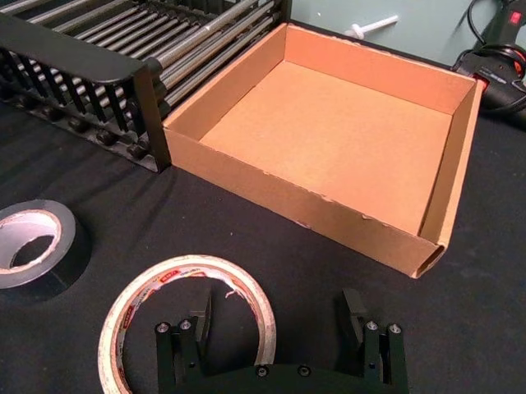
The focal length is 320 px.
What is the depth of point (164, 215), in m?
0.23
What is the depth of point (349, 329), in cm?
16.5
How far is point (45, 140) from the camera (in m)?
0.27
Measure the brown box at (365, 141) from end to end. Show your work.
Actual span ≈ 20.2 cm
Opposite edges: (219, 73), (461, 187)
Span in the image = √((461 - 219)² + (187 - 73)²) = 268 px
